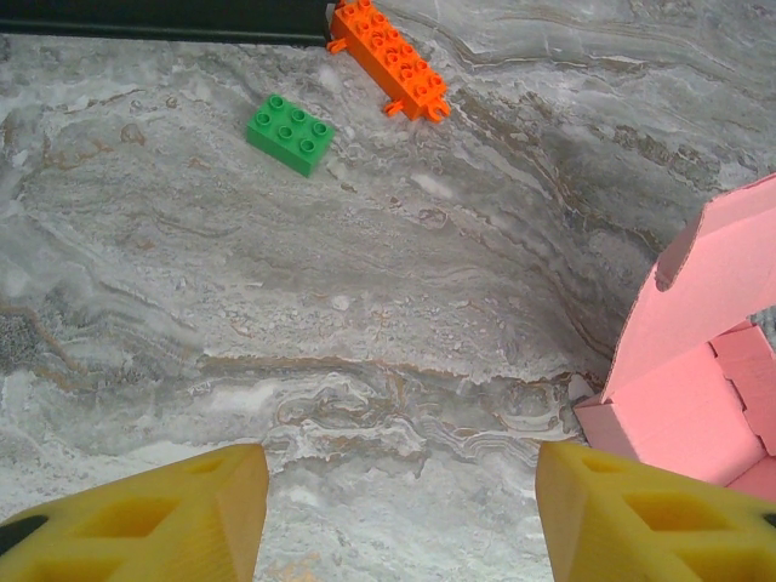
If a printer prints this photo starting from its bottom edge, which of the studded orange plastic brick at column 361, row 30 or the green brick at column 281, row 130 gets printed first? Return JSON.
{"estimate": "the green brick"}
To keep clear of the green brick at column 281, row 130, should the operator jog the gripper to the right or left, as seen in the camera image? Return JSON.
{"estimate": "right"}
